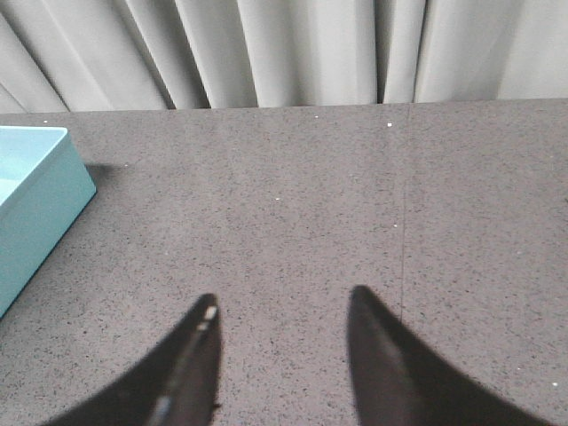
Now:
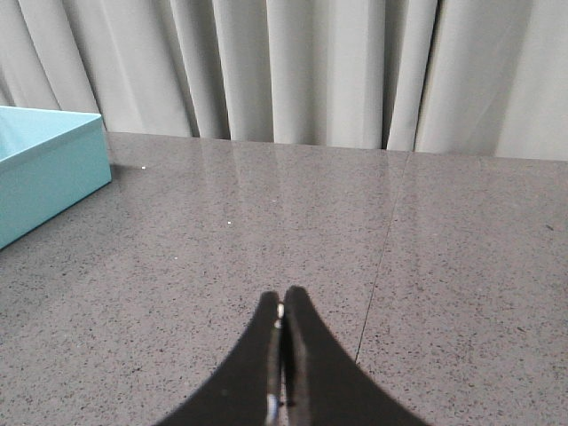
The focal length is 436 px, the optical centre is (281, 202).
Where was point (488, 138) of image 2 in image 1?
[492, 78]
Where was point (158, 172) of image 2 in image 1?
[144, 171]
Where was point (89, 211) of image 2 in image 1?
[85, 239]
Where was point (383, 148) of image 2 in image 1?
[380, 102]
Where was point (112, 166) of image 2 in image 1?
[91, 168]
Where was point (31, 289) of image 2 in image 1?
[58, 356]
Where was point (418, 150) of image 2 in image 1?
[418, 100]
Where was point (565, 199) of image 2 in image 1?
out of view
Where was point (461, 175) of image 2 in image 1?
[469, 135]
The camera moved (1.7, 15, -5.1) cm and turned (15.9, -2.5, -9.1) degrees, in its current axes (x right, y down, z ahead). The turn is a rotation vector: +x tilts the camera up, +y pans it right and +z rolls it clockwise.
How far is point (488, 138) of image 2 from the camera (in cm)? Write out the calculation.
Match in image 1: (492, 78)
Lens distortion: small
Without the rotation = (492, 78) rotated by (-15.9, 2.5, 9.1) degrees = (517, 236)
Disparity in y = 236 − 138 = 98 px
Pixels from centre = 236 − 202 = 34 px
Depth = (focal length × move down − pixels from centre × move ahead) / disparity = (436 × 15 − 34 × (-5.1)) / 98 = (6540 − (-173.4)) / 98 = 6713.4 / 98 = 68.5 cm
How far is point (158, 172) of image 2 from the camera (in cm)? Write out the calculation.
Match in image 1: (144, 171)
Lens distortion: small
Without the rotation = (144, 171) rotated by (-15.9, 2.5, 9.1) degrees = (160, 272)
Disparity in y = 272 − 172 = 100 px
Pixels from centre = 272 − 202 = 70 px
Depth = (focal length × move down − pixels from centre × move ahead) / disparity = (436 × 15 − 70 × (-5.1)) / 100 = (6540 − (-357)) / 100 = 6897 / 100 = 69.0 cm
